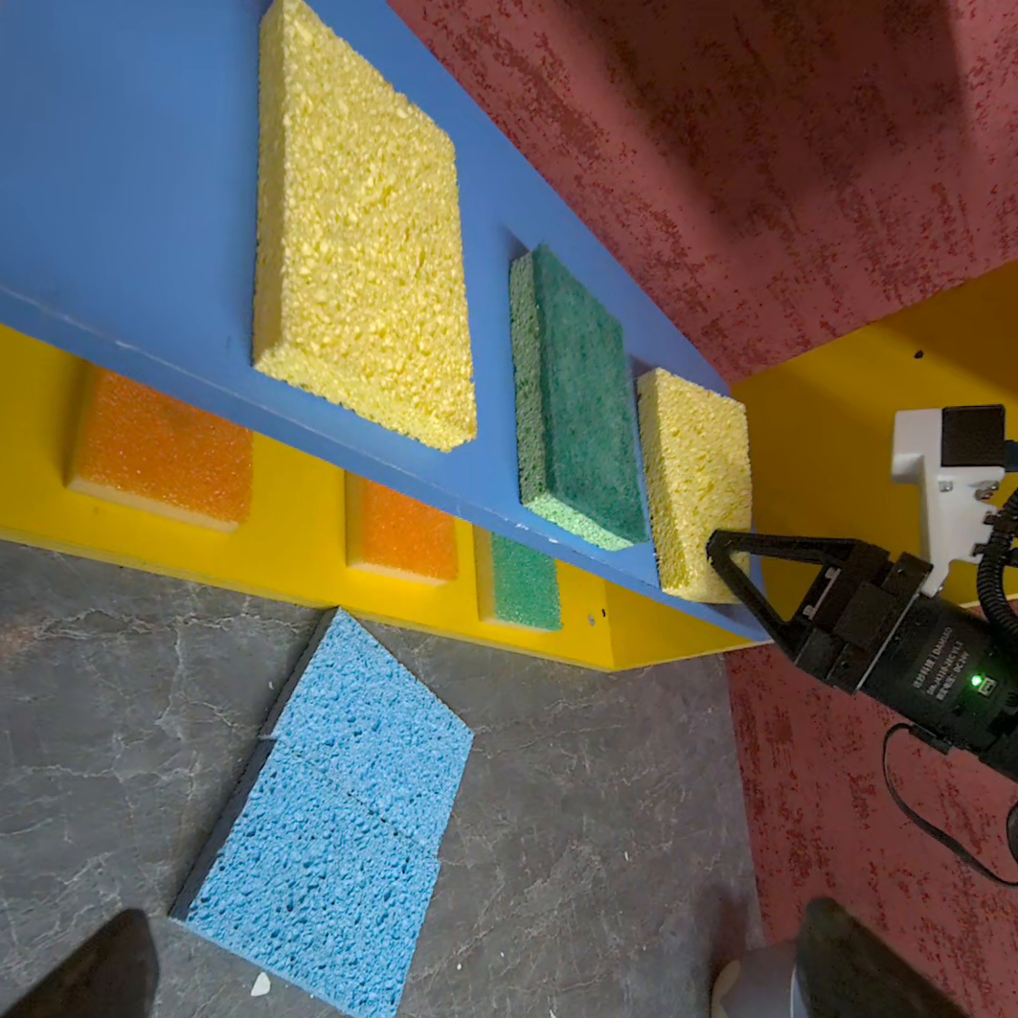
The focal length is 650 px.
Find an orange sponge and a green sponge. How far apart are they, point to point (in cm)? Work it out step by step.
Orange sponge: at (161, 457), depth ≈ 26.9 cm
Green sponge: at (576, 400), depth ≈ 27.7 cm
Difference across the image ≈ 17.5 cm
Depth difference = 27.7 - 26.9 = 0.8 cm
Straight-line distance = sqrt(difference across the image^2 + depth difference^2) = sqrt(17.5^2 + 0.8^2) = 17.5 cm
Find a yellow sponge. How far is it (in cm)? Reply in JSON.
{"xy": [359, 269], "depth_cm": 19.5}
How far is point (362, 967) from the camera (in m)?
0.31
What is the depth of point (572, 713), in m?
0.51
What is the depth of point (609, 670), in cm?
55.7
